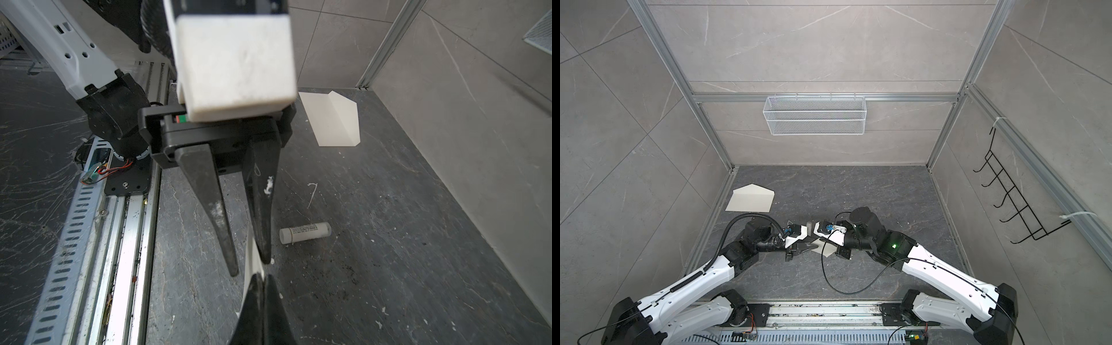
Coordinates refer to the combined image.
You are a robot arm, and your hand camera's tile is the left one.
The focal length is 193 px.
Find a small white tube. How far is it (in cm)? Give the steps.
Location: (305, 233)
Edge pixels: (280, 237), (331, 228)
Apparent size = √((331 - 280)² + (237 - 228)²) = 52 px
True size ≈ 10.1 cm
Depth = focal length × true size / apparent size = 193 × 10.1 / 52 = 37.5 cm
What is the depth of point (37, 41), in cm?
23.5
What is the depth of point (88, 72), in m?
0.260
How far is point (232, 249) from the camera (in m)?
0.126
